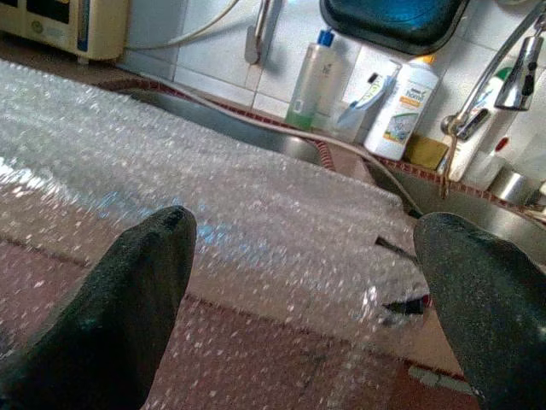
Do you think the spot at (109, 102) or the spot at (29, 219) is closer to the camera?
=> It looks like the spot at (29, 219) is nearer.
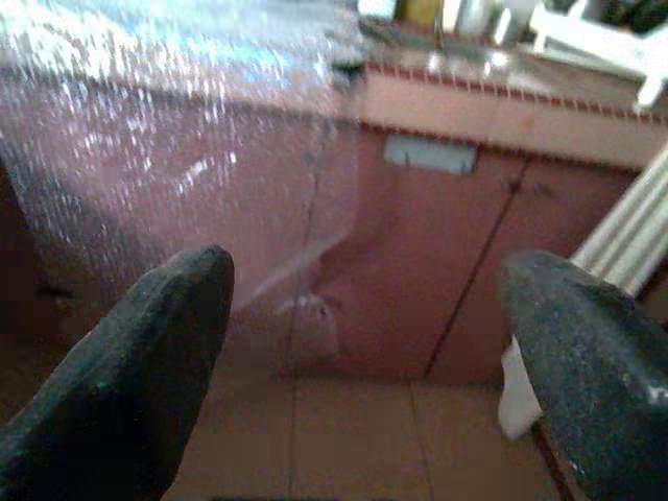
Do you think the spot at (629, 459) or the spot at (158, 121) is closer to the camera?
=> It looks like the spot at (629, 459) is nearer.
